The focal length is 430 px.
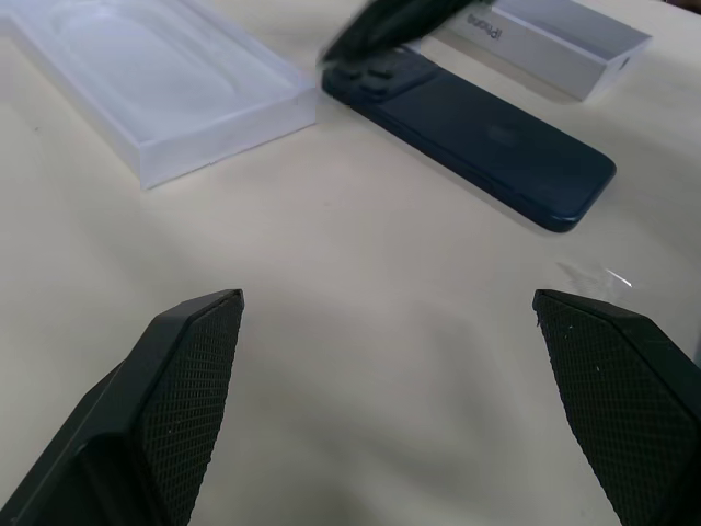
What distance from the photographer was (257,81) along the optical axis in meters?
0.222

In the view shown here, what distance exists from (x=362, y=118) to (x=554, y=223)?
10.7cm

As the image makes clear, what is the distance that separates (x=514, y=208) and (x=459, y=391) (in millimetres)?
104

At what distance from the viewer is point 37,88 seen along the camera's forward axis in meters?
0.194

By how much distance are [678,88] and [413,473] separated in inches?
13.55

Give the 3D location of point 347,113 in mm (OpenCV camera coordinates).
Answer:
(-2, -79, 222)

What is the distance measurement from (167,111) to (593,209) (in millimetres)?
209

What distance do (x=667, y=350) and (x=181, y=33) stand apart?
0.267 m

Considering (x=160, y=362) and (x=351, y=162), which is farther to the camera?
(x=351, y=162)

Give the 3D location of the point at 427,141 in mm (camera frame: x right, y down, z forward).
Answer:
(37, -61, 210)

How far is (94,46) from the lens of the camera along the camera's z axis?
0.218m

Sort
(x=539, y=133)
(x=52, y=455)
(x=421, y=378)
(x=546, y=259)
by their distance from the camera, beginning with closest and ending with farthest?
(x=52, y=455) < (x=421, y=378) < (x=546, y=259) < (x=539, y=133)

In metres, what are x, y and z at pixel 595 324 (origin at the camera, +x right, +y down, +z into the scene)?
(0.045, 0.011, 0.079)

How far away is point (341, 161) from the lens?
0.199 metres

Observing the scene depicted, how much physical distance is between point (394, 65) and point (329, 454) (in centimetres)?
21.1

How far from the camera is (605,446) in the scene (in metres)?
0.074

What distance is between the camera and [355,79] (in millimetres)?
228

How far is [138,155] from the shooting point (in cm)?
16.7

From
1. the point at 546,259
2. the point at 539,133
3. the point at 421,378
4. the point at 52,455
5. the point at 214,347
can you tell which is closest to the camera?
the point at 52,455

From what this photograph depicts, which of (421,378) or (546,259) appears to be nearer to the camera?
(421,378)

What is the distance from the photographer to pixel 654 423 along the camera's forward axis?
0.206 ft

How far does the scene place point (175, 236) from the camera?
0.156 meters

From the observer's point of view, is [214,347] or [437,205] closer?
[214,347]
